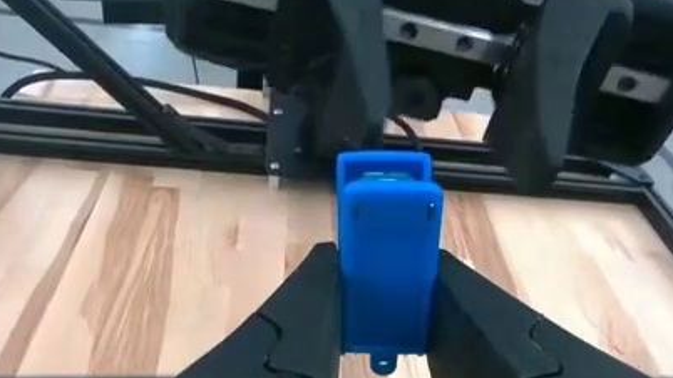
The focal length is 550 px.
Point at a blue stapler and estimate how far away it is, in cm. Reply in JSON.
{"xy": [387, 256], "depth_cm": 9.2}
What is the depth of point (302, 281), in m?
0.09
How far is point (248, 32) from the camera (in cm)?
19.4
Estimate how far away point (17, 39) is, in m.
0.68
